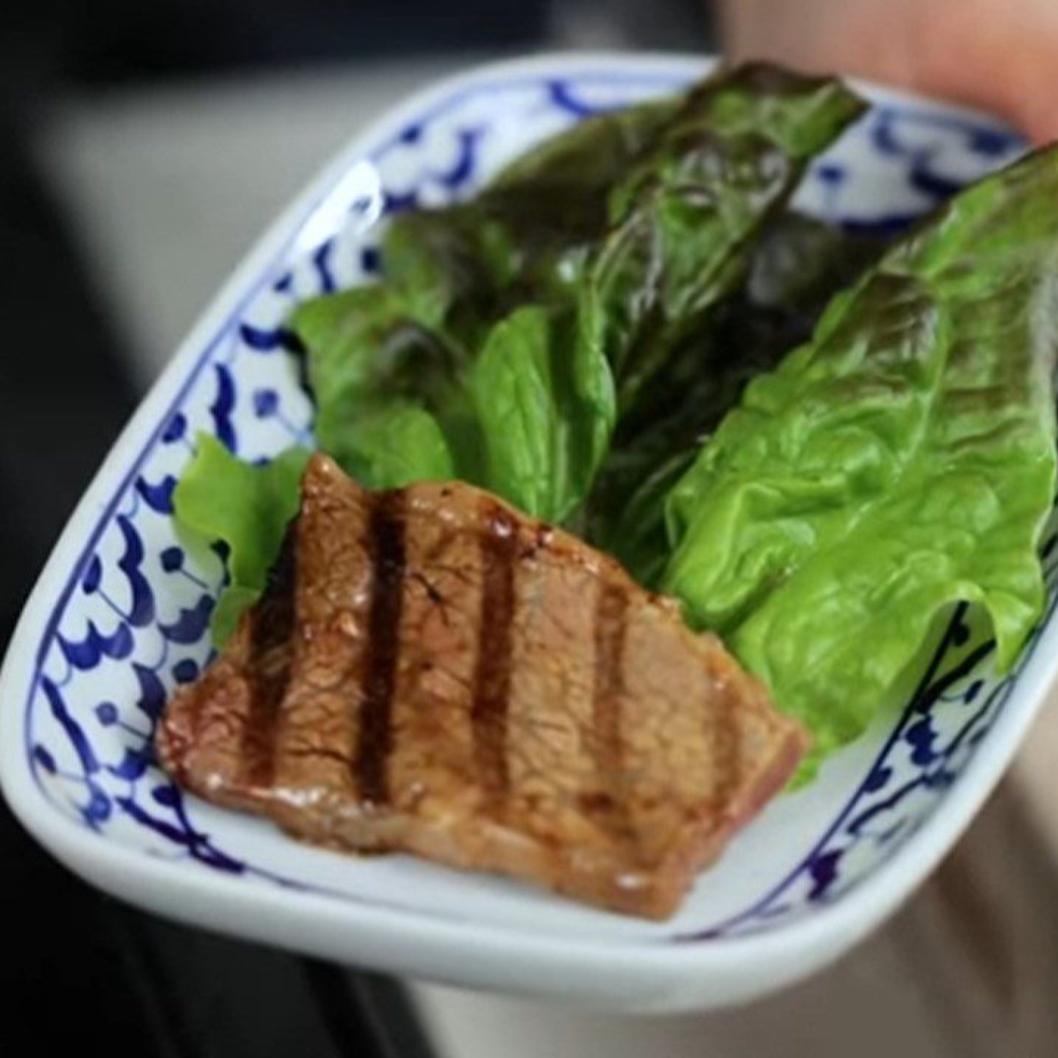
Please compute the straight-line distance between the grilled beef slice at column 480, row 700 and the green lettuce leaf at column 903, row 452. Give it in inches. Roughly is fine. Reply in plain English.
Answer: Best guess: 4 inches.
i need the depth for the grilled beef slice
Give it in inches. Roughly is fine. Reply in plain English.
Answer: 20 inches.
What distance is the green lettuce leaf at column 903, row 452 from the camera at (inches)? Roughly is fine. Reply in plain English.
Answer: 22 inches, roughly.
